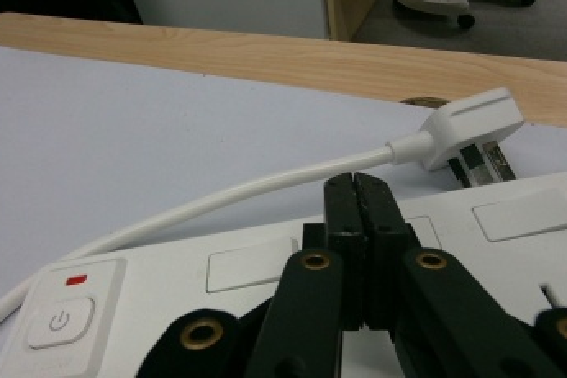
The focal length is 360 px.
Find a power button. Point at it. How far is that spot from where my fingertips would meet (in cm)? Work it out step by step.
Where the fingertips would meet: pixel (350, 202), depth ~ 11.2 cm
Power button: pixel (61, 323), depth ~ 10.5 cm
Ahead = object depth - fingertip depth = 10.5 - 11.2 = -0.7 cm
Right of the fingertips ~ -8.6 cm
Down from the fingertips ~ 3.6 cm
Total distance = sqrt(ahead**2 + right**2 + down**2) = sqrt((-0.7)**2 + (-8.6)**2 + 3.6**2) = 9.3 cm
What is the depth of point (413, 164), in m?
0.168
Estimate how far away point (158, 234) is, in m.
0.158
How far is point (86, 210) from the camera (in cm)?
17.2
